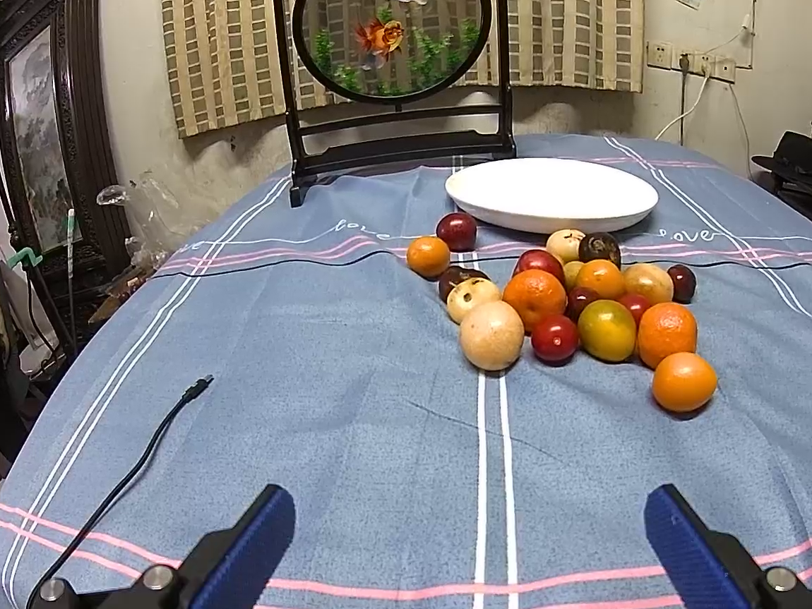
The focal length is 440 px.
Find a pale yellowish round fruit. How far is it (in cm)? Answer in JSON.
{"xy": [474, 292], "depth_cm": 30.0}
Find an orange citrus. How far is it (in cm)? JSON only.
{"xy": [685, 382], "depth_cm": 22.4}
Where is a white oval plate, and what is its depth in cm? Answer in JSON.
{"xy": [524, 193], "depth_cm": 53.6}
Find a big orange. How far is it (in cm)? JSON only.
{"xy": [666, 331], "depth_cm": 24.9}
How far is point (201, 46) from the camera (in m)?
0.879
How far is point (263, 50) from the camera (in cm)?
94.4
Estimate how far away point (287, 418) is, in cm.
25.0
